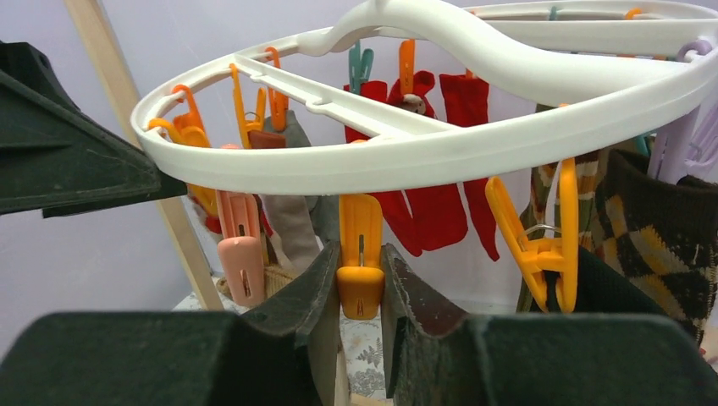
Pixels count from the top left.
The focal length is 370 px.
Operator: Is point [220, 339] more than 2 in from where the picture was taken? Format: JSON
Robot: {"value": false}
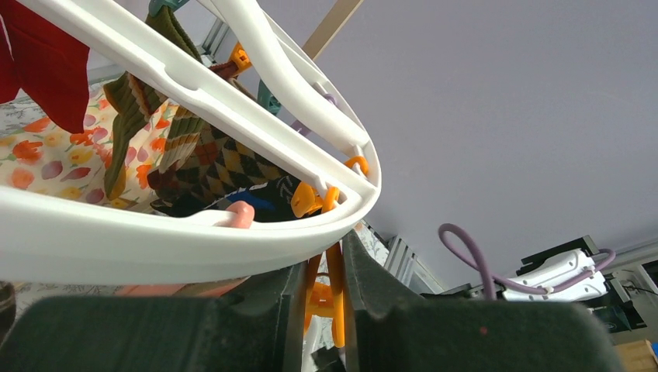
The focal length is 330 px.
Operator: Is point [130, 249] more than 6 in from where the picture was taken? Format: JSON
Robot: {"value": false}
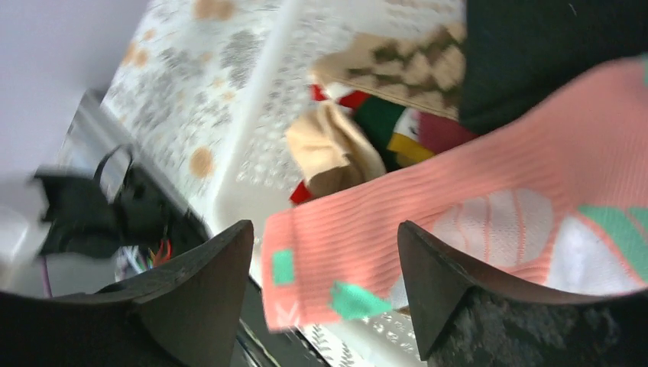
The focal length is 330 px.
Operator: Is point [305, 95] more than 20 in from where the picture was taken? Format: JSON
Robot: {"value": false}
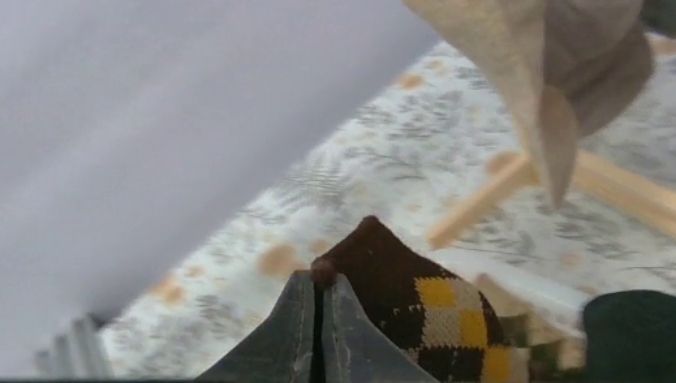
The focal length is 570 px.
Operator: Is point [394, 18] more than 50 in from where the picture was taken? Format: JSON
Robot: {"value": false}
